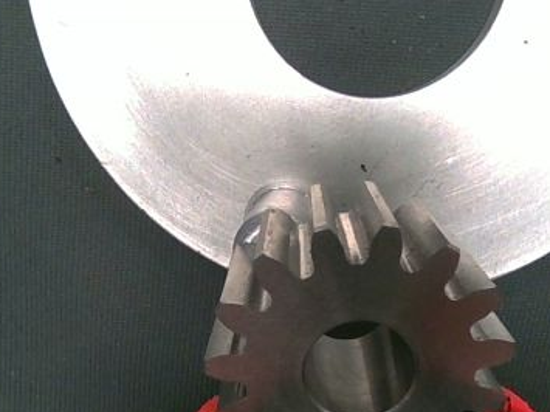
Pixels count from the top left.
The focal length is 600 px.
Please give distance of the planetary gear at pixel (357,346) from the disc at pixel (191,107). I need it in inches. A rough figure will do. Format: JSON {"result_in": 2}
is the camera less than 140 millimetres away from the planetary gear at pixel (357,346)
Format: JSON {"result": true}
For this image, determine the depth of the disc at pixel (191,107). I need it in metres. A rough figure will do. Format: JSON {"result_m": 0.12}
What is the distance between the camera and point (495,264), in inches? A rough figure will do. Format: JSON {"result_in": 5}
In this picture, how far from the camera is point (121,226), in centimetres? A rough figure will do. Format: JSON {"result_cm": 13}
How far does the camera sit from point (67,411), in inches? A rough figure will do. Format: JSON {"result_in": 6}
